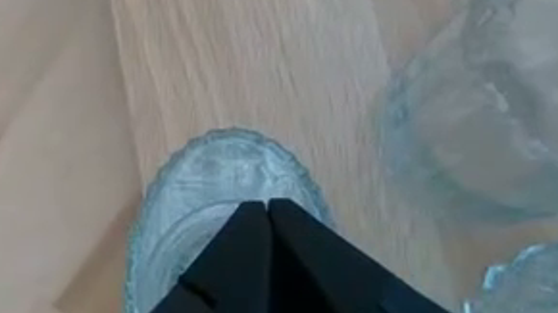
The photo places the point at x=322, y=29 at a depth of 21 centimetres.
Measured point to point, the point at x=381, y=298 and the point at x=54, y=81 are 20 centimetres apart.
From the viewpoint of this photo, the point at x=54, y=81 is 24 centimetres away.
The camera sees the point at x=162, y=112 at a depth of 20 centimetres.
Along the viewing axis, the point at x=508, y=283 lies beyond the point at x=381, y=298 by 13 centimetres.
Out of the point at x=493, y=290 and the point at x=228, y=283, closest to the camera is the point at x=228, y=283.
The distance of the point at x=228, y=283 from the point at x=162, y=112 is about 13 centimetres.
